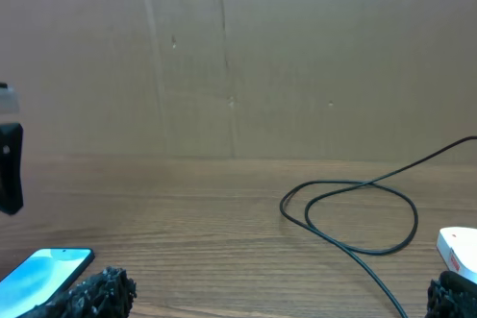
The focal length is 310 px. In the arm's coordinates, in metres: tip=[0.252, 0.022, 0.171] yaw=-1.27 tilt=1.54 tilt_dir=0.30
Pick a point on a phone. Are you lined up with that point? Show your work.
Phone: pixel (53, 267)
Going straight down, the gripper lands: below the picture
Offset right in the picture ≈ -0.270 m
Offset up in the picture ≈ 0.196 m
Picture right, in the arm's axes = (cos(yaw), sin(yaw)) = (cos(-1.27), sin(-1.27)) = (0.296, -0.955)
Picture up, in the arm's axes = (-sin(yaw), cos(yaw)) = (0.955, 0.296)
Move = offset right × picture right + offset up × picture up = -0.270 × (0.296, -0.955) + 0.196 × (0.955, 0.296) = (0.107, 0.316) m
Target = tip + move = (0.252, 0.022) + (0.107, 0.316) = (0.359, 0.338) m
Length of the move = √(0.107² + 0.316²) = 0.334 m
Lined up (within 0.02 m)? 0.334 ≥ 0.02, so no
